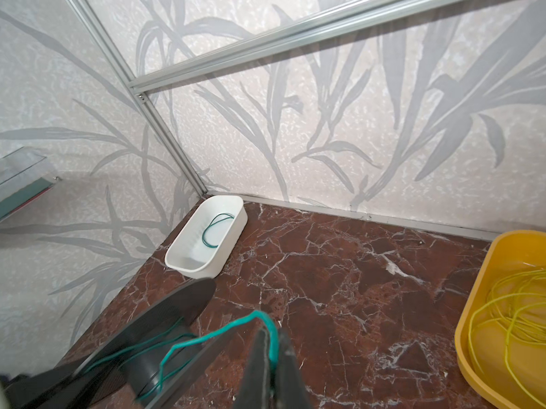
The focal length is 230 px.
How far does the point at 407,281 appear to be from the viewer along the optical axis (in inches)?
17.01

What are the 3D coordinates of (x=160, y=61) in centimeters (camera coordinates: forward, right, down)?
(58.5, -28.9, -34.2)

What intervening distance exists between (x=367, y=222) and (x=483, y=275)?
23.2cm

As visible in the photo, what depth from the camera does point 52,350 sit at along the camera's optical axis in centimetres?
61.1

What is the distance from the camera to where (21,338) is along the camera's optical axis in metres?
0.559

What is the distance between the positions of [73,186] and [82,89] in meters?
0.242

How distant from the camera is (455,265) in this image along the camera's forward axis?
42.3cm

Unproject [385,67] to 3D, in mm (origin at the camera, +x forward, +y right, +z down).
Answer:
(370, 177, -203)

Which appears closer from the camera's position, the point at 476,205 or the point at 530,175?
the point at 530,175

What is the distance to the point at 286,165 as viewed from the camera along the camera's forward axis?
626 millimetres

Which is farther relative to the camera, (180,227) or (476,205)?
(180,227)

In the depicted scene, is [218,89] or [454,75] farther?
[218,89]

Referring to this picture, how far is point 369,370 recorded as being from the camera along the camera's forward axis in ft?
1.185

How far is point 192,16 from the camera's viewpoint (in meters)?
0.465

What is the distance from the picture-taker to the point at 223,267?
603mm

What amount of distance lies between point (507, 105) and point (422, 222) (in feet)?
0.814

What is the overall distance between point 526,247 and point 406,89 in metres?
0.300

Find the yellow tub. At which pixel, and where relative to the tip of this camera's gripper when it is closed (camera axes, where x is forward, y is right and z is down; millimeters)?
(474, 304), offset (238, 290, 82)
